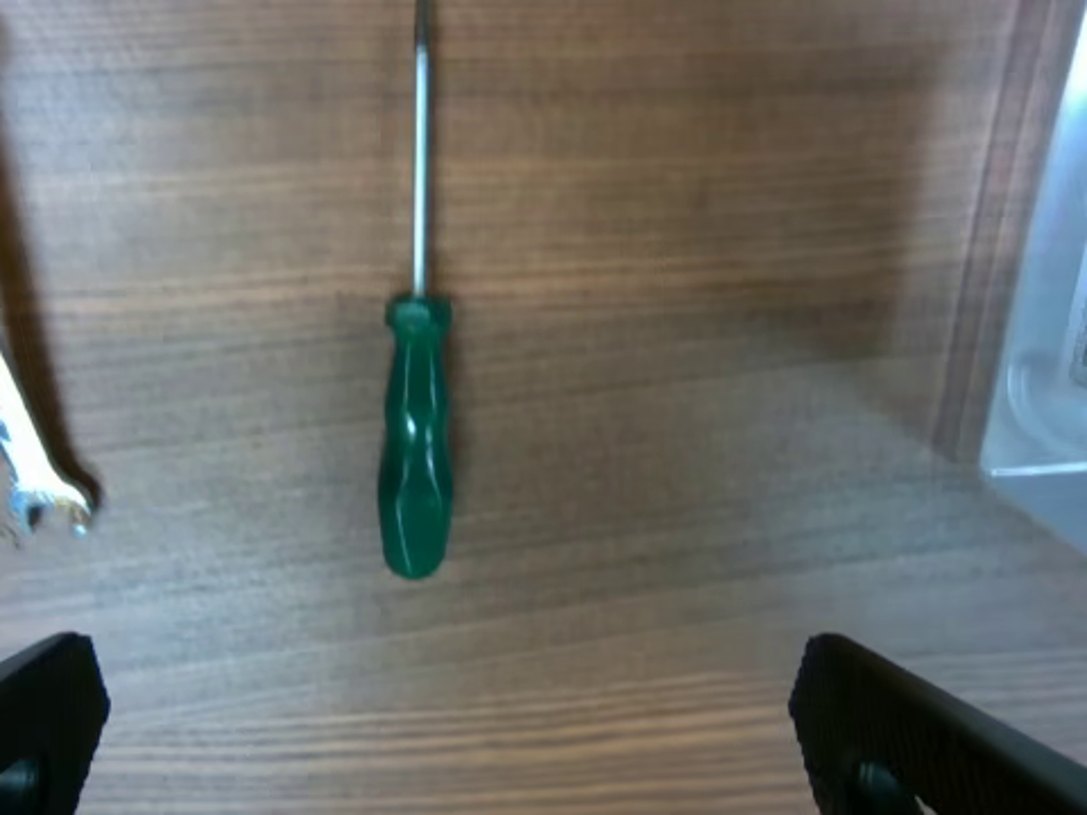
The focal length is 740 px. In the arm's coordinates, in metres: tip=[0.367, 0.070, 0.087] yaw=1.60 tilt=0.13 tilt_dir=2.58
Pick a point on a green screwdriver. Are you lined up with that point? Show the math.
Green screwdriver: pixel (415, 465)
Spot straight below the gripper: (424, 432)
Offset right in the picture ≈ -0.002 m
Offset up in the picture ≈ -0.008 m
Picture right, in the arm's axes = (cos(yaw), sin(yaw)) = (cos(1.60), sin(1.60)) = (-0.029, 1.000)
Picture up, in the arm's axes = (-sin(yaw), cos(yaw)) = (-1.000, -0.029)
Move = offset right × picture right + offset up × picture up = -0.002 × (-0.029, 1.000) + (-0.008) × (-1.000, -0.029) = (0.008, -0.002) m
Target = tip + move = (0.367, 0.070) + (0.008, -0.002) = (0.375, 0.068) m
Length of the move = √(0.008² + (-0.002)²) = 0.008 m
Lined up (within 0.02 m)? 0.008 < 0.02, so yes
